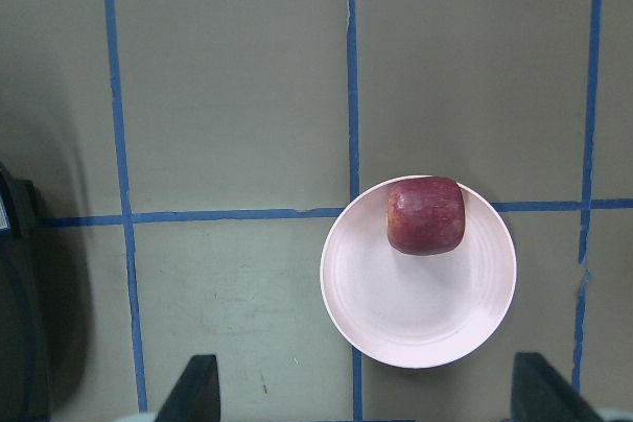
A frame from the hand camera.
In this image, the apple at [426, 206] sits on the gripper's right.
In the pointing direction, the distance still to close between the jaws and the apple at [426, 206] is 29 cm.
